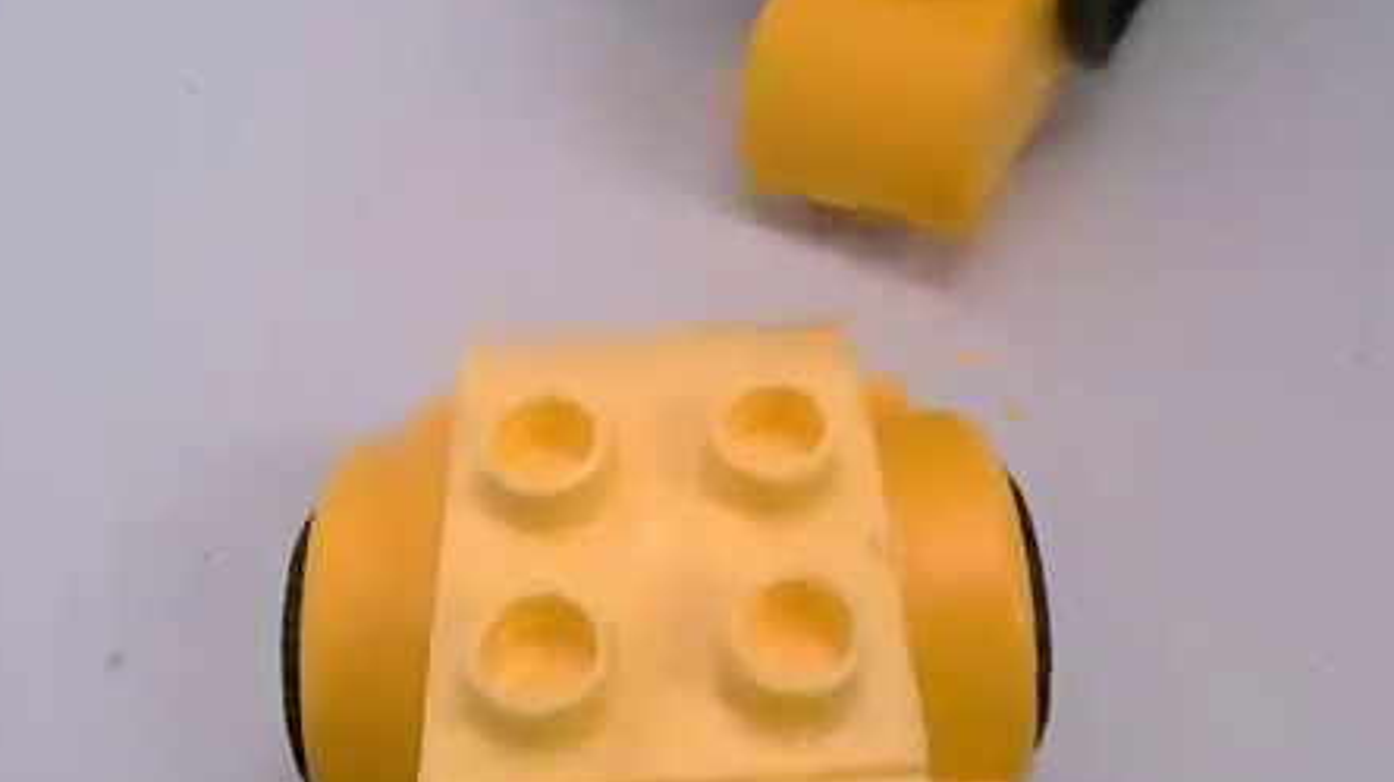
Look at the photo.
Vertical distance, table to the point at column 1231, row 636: 0.0 cm
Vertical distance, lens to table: 11.3 cm
